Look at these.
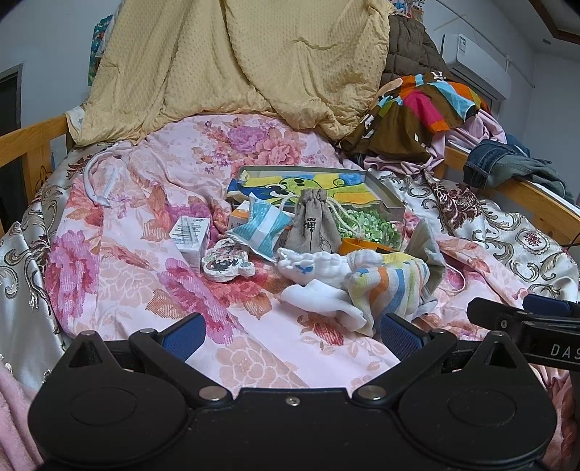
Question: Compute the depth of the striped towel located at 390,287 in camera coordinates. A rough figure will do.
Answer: 0.23 m

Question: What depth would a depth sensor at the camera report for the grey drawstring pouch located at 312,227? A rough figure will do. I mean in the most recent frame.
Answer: 0.38 m

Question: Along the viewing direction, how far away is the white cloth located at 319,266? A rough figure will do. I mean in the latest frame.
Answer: 0.28 m

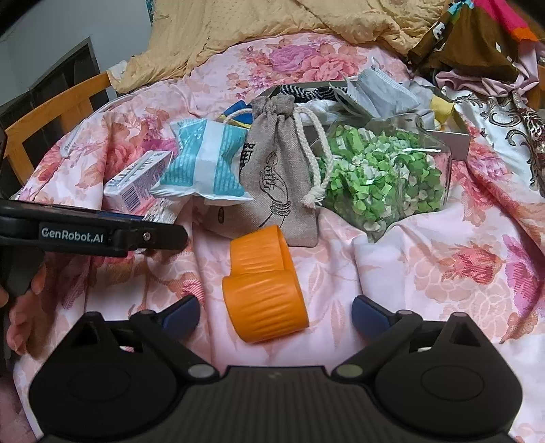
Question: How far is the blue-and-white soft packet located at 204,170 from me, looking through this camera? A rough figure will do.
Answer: 0.16 m

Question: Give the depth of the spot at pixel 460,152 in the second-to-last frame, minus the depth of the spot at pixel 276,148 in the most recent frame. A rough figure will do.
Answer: 0.44 m

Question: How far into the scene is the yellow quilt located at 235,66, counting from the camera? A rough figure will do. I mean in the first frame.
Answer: 0.85 m

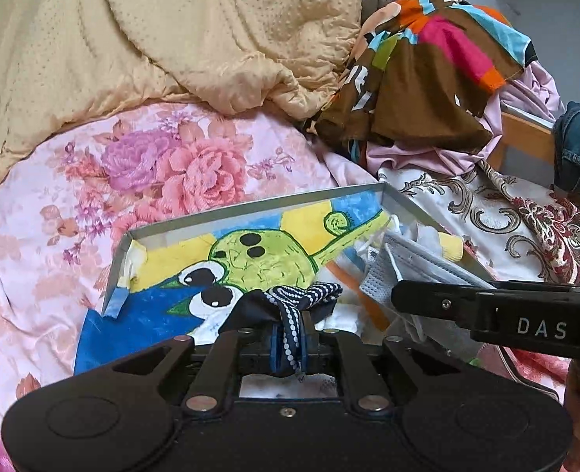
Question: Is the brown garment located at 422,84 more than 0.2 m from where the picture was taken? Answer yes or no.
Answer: Yes

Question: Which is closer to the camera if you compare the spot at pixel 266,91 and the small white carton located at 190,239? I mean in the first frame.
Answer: The small white carton located at 190,239

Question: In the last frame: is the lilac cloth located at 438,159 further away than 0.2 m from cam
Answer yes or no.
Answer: Yes

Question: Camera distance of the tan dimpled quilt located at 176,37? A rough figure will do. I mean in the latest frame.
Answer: 0.50 m

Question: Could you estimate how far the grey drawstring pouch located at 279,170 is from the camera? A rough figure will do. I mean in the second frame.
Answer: 0.22 m

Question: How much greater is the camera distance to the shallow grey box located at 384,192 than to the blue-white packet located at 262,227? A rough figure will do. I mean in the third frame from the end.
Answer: 0.28 m

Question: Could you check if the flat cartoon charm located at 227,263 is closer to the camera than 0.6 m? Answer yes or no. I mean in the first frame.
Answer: Yes

